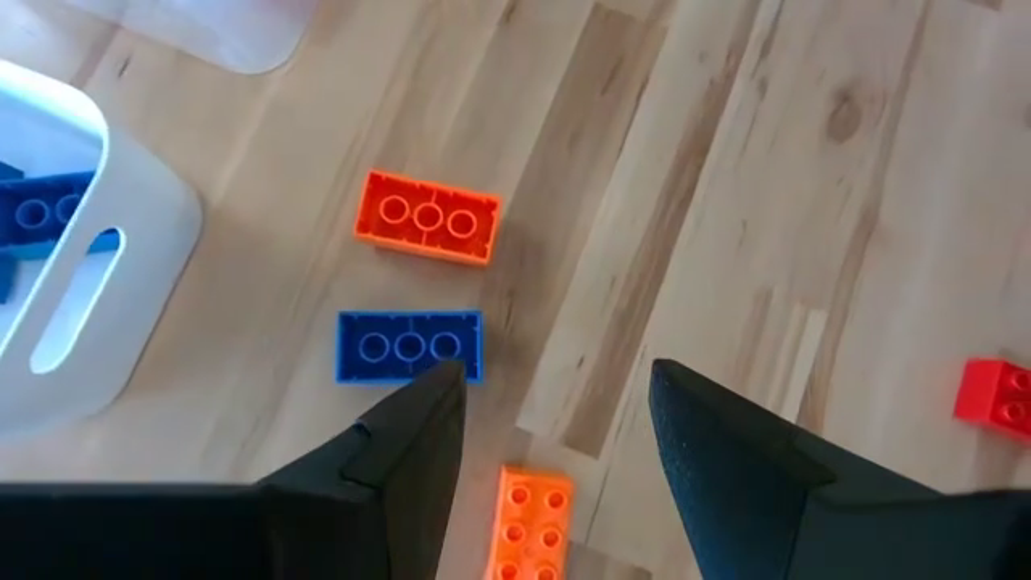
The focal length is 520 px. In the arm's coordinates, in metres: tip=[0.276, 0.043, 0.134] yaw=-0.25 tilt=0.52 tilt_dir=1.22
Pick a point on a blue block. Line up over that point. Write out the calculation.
Blue block: pixel (392, 343)
Going straight down, the gripper lands at: (524, 384)
Gap right in the picture ~ -0.061 m
Gap up in the picture ~ 0.018 m
Picture right, in the arm's axes = (cos(yaw), sin(yaw)) = (cos(-0.25), sin(-0.25)) = (0.969, -0.247)
Picture up, in the arm's axes = (-sin(yaw), cos(yaw)) = (0.247, 0.969)
Move = gap right * picture right + gap up * picture up = -0.061 * (0.969, -0.247) + 0.018 * (0.247, 0.969) = (-0.055, 0.033) m
Goal = tip + move = (0.276, 0.043) + (-0.055, 0.033) = (0.221, 0.076) m
Distance to move = sqrt((-0.055)**2 + 0.033**2) = 0.064 m
Lined up already (within 0.02 m)? 0.064 >= 0.02, so no
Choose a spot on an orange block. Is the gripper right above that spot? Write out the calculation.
Orange block: pixel (424, 218)
Going straight down, the gripper lands at: (524, 384)
Gap right in the picture ~ -0.049 m
Gap up in the picture ~ 0.078 m
Picture right, in the arm's axes = (cos(yaw), sin(yaw)) = (cos(-0.25), sin(-0.25)) = (0.969, -0.247)
Picture up, in the arm's axes = (-sin(yaw), cos(yaw)) = (0.247, 0.969)
Move = gap right * picture right + gap up * picture up = -0.049 * (0.969, -0.247) + 0.078 * (0.247, 0.969) = (-0.028, 0.088) m
Goal = tip + move = (0.276, 0.043) + (-0.028, 0.088) = (0.248, 0.131) m
Distance to move = sqrt((-0.028)**2 + 0.088**2) = 0.092 m
Lined up (within 0.02 m)? 0.092 >= 0.02, so no
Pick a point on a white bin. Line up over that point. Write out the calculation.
White bin: pixel (66, 379)
Going straight down, the gripper lands at: (524, 384)
Gap right in the picture ~ -0.184 m
Gap up in the picture ~ 0.002 m
Picture right, in the arm's axes = (cos(yaw), sin(yaw)) = (cos(-0.25), sin(-0.25)) = (0.969, -0.247)
Picture up, in the arm's axes = (-sin(yaw), cos(yaw)) = (0.247, 0.969)
Move = gap right * picture right + gap up * picture up = -0.184 * (0.969, -0.247) + 0.002 * (0.247, 0.969) = (-0.178, 0.047) m
Goal = tip + move = (0.276, 0.043) + (-0.178, 0.047) = (0.098, 0.090) m
Distance to move = sqrt((-0.178)**2 + 0.047**2) = 0.184 m
Lined up already (within 0.02 m)? 0.184 >= 0.02, so no
